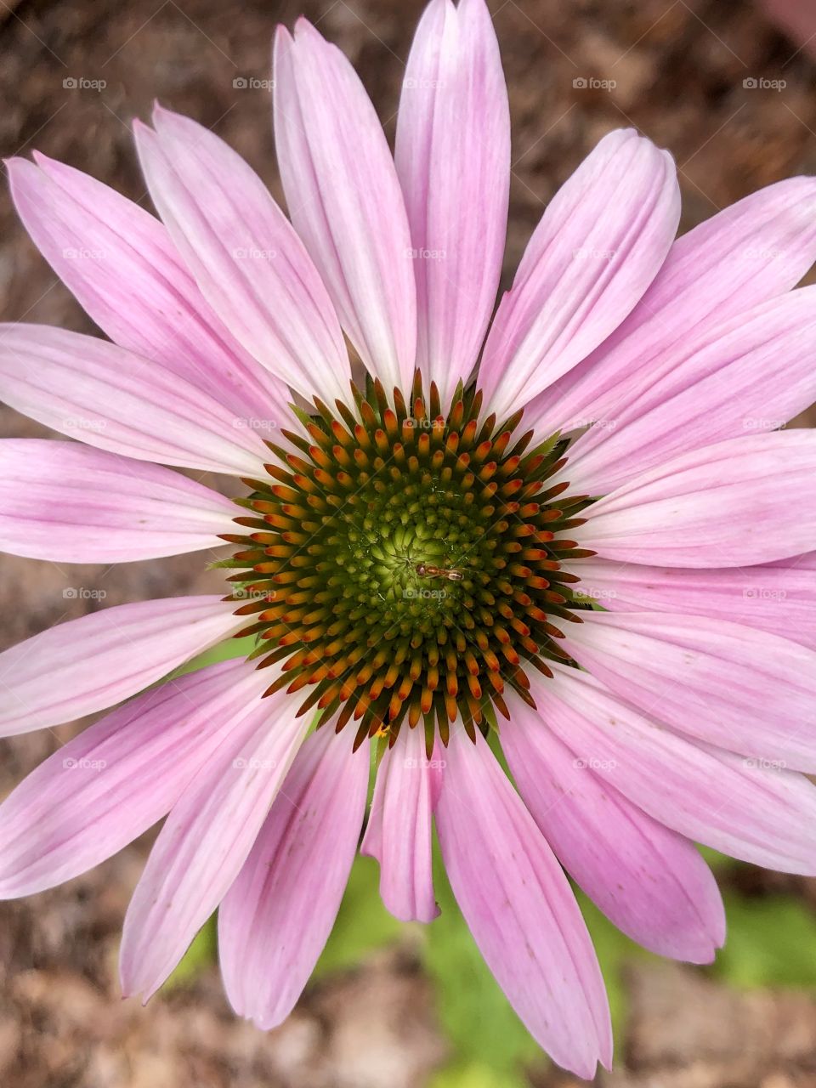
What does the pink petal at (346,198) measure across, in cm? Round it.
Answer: 1 centimeter
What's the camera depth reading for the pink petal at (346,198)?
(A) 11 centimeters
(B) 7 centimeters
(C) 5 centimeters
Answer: (A) 11 centimeters
